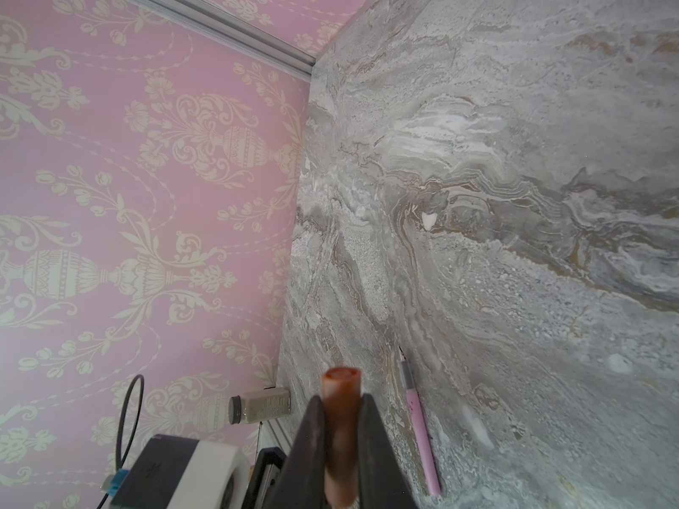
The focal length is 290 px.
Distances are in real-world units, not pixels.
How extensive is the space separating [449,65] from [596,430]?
1.027 ft

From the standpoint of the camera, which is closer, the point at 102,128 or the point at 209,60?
the point at 102,128

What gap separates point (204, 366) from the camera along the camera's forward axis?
2.065ft

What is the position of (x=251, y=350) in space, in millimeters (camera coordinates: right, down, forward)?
(-207, 212, 680)

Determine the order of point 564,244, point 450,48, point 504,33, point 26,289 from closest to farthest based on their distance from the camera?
1. point 564,244
2. point 504,33
3. point 450,48
4. point 26,289

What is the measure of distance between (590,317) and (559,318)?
0.057 ft

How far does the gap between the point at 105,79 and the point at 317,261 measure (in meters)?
0.476

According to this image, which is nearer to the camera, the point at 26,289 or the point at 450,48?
the point at 450,48

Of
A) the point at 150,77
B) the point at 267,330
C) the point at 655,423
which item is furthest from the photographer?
the point at 267,330

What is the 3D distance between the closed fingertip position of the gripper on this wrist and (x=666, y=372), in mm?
184

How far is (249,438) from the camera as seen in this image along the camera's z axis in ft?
2.297

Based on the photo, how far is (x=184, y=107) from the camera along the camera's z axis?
56.0 cm

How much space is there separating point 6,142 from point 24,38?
15.5 cm

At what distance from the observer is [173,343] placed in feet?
1.947

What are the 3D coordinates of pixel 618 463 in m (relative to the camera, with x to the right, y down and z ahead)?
(0.162, 0.113, 0.168)

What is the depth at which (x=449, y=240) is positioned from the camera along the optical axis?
0.918 feet

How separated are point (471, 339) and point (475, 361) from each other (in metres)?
0.017

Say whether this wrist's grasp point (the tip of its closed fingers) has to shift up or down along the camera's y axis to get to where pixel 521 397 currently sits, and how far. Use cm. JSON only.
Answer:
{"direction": "down", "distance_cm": 5.0}

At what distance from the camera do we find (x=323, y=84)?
1.843 feet

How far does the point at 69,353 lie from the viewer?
1.676 feet

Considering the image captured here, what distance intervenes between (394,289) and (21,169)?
0.609m

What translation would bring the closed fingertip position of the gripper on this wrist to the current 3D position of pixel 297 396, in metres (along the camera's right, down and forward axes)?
(-0.078, 0.197, 0.441)

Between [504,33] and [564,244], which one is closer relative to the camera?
[564,244]

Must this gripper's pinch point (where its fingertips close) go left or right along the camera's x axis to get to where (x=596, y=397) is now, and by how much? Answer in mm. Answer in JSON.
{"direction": "right", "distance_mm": 158}

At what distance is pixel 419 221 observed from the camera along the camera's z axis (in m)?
0.314

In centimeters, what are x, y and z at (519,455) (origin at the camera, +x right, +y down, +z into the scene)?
(13.3, 13.8, 21.2)

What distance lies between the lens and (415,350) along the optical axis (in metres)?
0.306
